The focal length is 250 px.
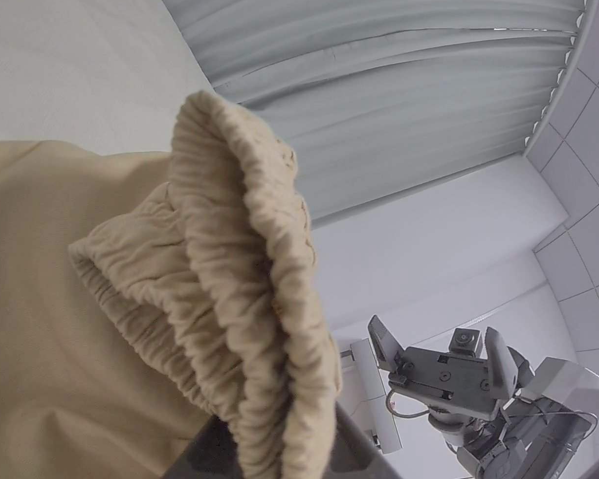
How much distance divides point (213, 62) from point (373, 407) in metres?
2.553

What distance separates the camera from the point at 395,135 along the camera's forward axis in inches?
60.05

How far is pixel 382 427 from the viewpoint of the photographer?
1747 mm

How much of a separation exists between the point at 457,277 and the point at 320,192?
1455 mm

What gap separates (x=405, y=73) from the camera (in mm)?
1152

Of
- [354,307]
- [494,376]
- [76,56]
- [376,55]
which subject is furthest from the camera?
[354,307]

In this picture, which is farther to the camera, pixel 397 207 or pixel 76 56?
pixel 397 207

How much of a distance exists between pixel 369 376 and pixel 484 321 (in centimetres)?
134.8

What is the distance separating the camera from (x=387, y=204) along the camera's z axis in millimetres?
2111

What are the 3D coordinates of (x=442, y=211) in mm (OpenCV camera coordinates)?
(1212, -236, 2011)

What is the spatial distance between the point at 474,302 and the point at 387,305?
43.09 inches

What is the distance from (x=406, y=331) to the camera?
7.602ft

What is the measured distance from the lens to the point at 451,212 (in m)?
1.997

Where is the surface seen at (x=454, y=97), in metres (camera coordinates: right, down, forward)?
(0.975, -0.881, 1.336)

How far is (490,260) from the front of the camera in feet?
6.251

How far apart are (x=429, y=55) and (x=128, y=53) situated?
136.6cm

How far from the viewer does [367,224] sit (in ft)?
6.840

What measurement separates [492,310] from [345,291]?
1.685 m

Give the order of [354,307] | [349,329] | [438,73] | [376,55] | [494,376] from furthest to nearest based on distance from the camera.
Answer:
[349,329], [354,307], [438,73], [376,55], [494,376]

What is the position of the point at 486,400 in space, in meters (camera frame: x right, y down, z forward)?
(0.157, 0.130, 0.160)

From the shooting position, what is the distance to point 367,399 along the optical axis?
1894mm

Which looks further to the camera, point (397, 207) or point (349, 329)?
point (349, 329)

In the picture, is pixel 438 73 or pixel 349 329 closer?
pixel 438 73
